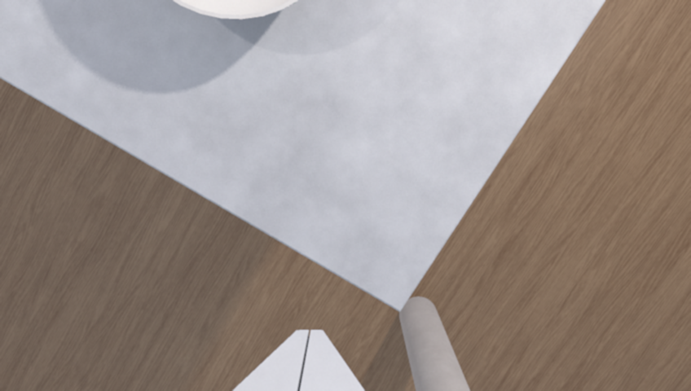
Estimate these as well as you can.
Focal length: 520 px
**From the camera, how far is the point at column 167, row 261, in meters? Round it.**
Roughly 1.24 meters.

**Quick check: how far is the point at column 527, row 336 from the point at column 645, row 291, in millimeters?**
295 millimeters or so.

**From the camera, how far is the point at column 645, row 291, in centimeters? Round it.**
Maybe 123 centimeters.

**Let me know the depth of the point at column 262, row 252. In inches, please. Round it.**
Roughly 48 inches.

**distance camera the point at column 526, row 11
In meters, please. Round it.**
Roughly 0.45 meters from the viewpoint.

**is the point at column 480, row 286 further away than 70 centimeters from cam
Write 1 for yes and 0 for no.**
1

